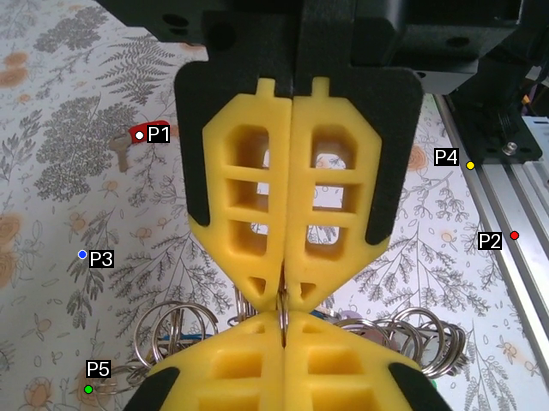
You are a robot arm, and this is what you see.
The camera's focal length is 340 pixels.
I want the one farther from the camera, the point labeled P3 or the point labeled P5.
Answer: The point labeled P3
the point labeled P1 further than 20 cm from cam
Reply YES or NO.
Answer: YES
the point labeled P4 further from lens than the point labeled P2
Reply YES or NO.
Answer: YES
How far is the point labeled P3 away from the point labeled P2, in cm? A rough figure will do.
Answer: 38 cm
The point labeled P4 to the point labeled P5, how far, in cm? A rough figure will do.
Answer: 39 cm
